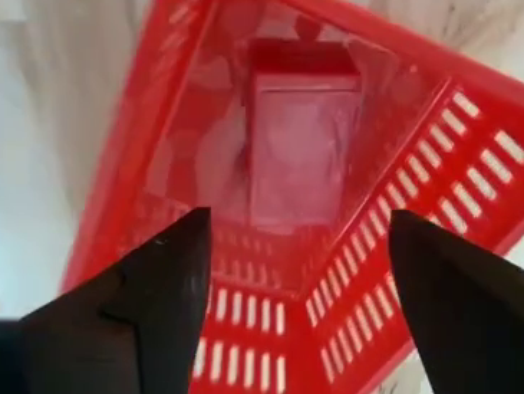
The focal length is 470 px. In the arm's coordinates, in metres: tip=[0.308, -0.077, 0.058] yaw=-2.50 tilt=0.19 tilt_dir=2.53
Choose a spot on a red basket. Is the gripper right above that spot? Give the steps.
Red basket: at (473, 147)
Where the gripper would land: (281, 124)
Offset right in the image ≈ 0.060 m
Offset up in the image ≈ -0.003 m
Image right, in the arm's axes = (cos(yaw), sin(yaw)) = (cos(-2.50), sin(-2.50)) = (-0.801, -0.598)
Image up, in the arm's axes = (-sin(yaw), cos(yaw)) = (0.598, -0.801)
Move = offset right × image right + offset up × image up = 0.060 × (-0.801, -0.598) + (-0.003) × (0.598, -0.801) = (-0.050, -0.033) m
New position = tip + move = (0.308, -0.077) + (-0.050, -0.033) = (0.258, -0.110) m
Distance to move = √((-0.050)² + (-0.033)²) = 0.060 m
Lined up (within 0.02 m)? 0.060 ≥ 0.02, so no
